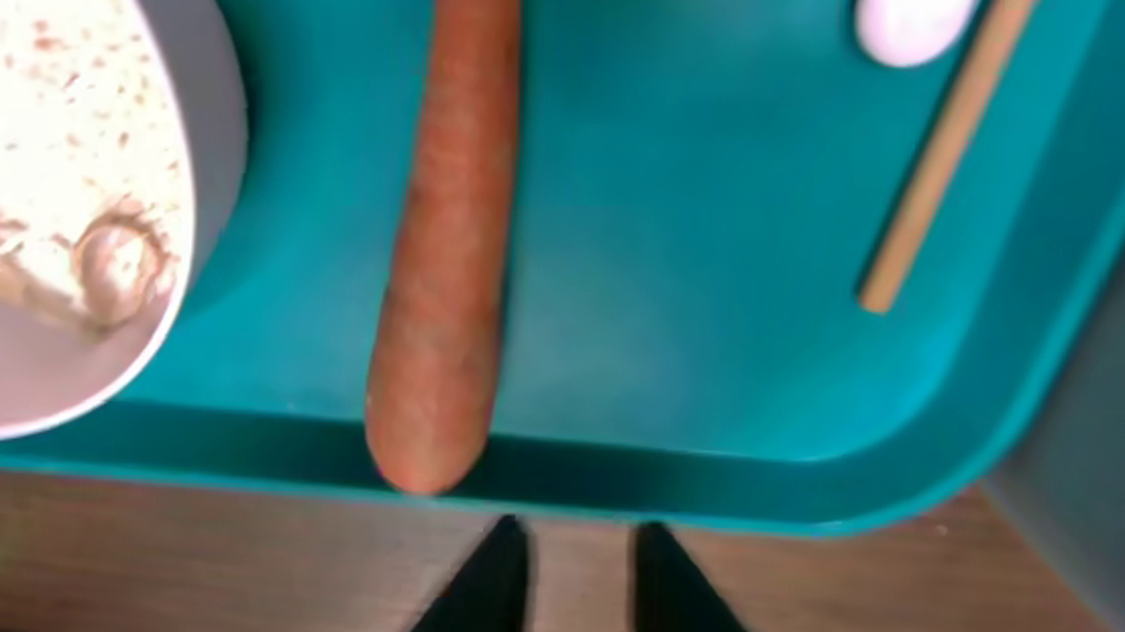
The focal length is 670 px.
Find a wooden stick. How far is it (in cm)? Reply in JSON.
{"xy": [950, 139], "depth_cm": 14.0}
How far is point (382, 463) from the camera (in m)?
0.157
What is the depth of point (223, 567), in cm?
20.9
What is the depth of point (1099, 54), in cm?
13.4
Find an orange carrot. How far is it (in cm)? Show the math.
Location: (447, 231)
Edges: (404, 212), (508, 225)
Span in the image = √((508 - 404)² + (225 - 212)²) = 105 px
True span ≈ 2.1 cm
Depth = focal length · true span / span in the image = 670 · 2.1 / 105 = 13.4 cm
